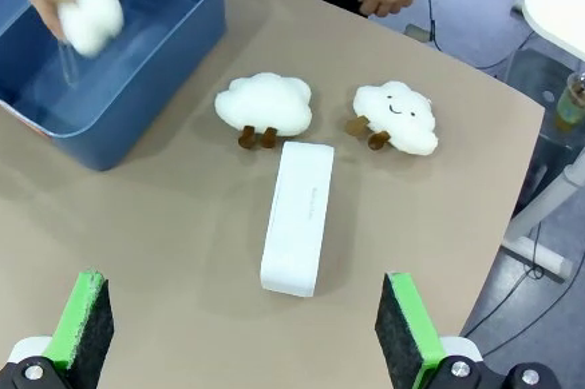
Moving your eyes upward from the bottom of the picture, which do you hit first: the white block near (299, 207) or the plush sheep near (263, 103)?
Answer:
The white block.
Taking image rows numbered from the bottom, is the row of the plush sheep minus the row of the white block near (299, 207) positive or negative?
Answer:
Positive.
